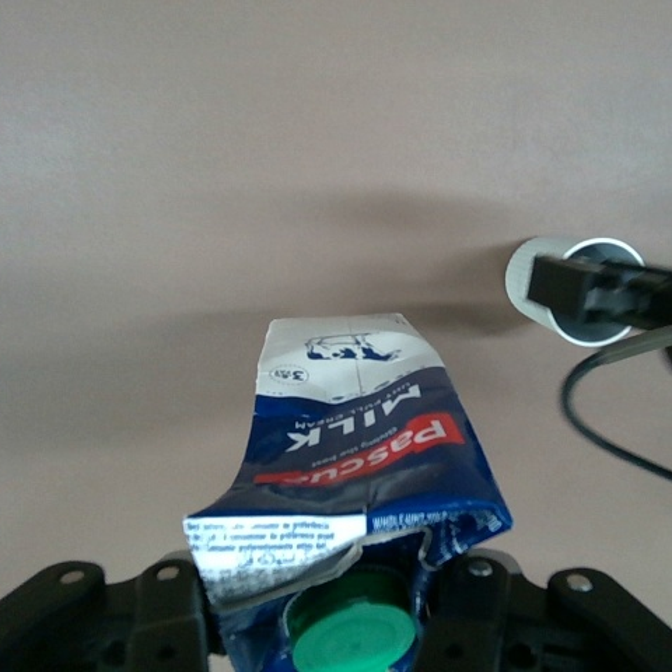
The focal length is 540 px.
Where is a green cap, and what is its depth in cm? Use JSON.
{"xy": [349, 623], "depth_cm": 10.5}
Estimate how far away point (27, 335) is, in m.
0.440
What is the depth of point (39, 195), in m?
0.416
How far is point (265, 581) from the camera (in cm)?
10.3
